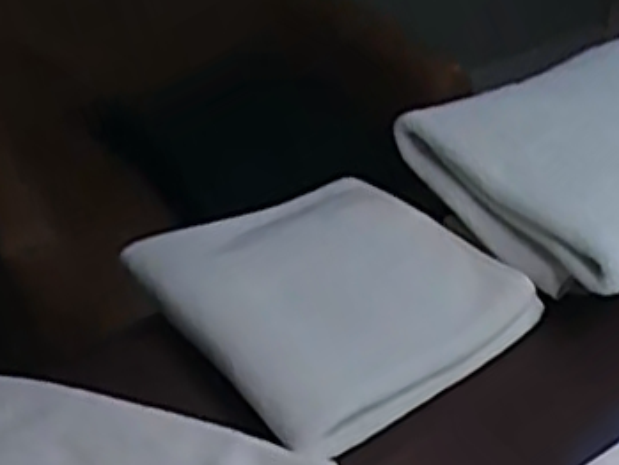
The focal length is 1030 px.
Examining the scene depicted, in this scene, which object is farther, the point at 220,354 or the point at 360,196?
the point at 360,196

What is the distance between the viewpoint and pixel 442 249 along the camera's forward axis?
870 millimetres

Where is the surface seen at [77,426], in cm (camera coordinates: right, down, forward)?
(-16.7, 13.9, 75.0)

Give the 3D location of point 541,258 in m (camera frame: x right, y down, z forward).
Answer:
(0.195, 0.022, 0.853)

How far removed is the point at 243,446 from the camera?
0.72 metres

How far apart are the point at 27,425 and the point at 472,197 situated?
1.359ft

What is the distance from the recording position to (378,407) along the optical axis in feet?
2.48

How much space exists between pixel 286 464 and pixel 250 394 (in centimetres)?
7.8

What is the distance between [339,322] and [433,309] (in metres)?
0.07

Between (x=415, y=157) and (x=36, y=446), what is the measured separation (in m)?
0.42

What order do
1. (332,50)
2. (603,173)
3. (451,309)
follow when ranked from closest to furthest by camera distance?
1. (451,309)
2. (603,173)
3. (332,50)

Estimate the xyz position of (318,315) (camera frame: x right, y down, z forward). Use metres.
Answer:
(0.007, 0.066, 0.820)

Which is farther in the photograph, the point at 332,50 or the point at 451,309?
the point at 332,50

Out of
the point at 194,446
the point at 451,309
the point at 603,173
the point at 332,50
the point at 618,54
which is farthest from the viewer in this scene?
the point at 332,50

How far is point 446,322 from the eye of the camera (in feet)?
2.60

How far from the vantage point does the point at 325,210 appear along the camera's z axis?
96.5cm

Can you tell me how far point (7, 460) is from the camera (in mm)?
729

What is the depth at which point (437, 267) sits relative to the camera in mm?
851

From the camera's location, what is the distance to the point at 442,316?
0.80 metres

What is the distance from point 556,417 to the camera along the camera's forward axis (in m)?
0.85

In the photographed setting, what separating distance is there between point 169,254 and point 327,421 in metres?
0.24

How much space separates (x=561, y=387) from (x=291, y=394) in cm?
24.3
